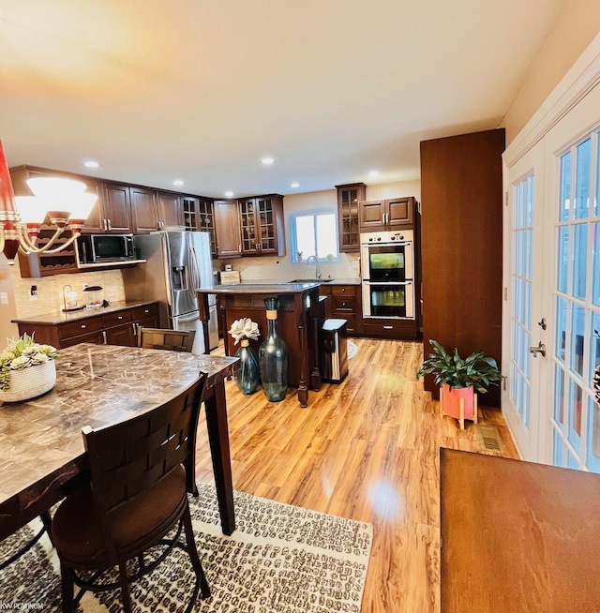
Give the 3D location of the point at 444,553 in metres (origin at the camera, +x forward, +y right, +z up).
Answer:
(0.69, 0.29, -0.49)

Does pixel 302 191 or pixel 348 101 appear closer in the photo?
pixel 348 101

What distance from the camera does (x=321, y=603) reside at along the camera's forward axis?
143 centimetres

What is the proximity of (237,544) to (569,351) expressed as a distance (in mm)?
1781

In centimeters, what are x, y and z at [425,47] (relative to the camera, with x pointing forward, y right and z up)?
(175, 63, 130)

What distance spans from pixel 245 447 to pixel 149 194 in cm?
373

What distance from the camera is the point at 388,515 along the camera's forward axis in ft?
6.16

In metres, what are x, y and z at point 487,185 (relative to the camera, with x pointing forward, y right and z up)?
(2.85, 1.52, 0.99)

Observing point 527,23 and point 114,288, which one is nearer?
point 527,23

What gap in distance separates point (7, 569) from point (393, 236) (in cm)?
479

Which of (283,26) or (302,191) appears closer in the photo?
(283,26)

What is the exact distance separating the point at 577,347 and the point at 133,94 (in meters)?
2.61

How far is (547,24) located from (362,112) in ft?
3.80

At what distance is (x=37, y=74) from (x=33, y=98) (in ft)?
1.08

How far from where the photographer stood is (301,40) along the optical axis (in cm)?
165

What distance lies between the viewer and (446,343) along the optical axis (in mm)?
3176

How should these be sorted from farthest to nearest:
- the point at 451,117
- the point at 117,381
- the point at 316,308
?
the point at 316,308 > the point at 451,117 > the point at 117,381

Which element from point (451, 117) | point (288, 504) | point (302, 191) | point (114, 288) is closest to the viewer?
point (288, 504)

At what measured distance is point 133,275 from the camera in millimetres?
4762

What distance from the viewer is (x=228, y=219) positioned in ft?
19.8

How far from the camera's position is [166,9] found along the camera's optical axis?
1.38 metres

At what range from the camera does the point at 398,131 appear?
2971 millimetres

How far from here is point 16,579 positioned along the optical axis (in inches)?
62.2
